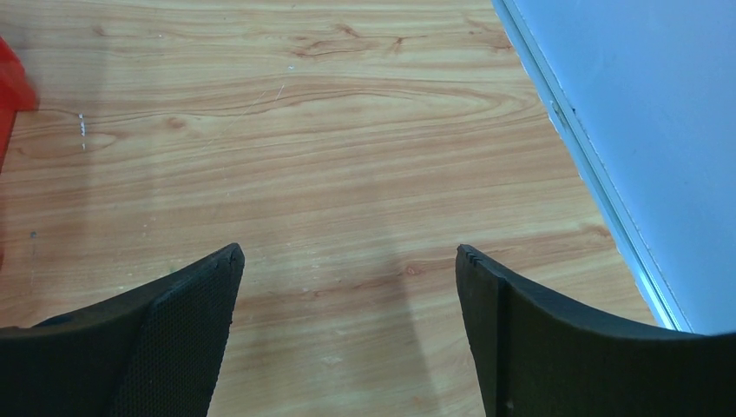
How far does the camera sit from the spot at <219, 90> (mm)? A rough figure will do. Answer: 231 millimetres.
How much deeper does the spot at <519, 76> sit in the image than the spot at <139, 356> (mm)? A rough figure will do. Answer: 216 millimetres.
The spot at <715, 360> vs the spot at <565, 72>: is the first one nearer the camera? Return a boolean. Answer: True
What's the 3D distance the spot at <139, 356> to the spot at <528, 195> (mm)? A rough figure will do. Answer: 234 millimetres.
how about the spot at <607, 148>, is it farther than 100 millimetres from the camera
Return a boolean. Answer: True
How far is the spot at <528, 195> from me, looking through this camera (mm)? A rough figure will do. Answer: 248 millimetres.
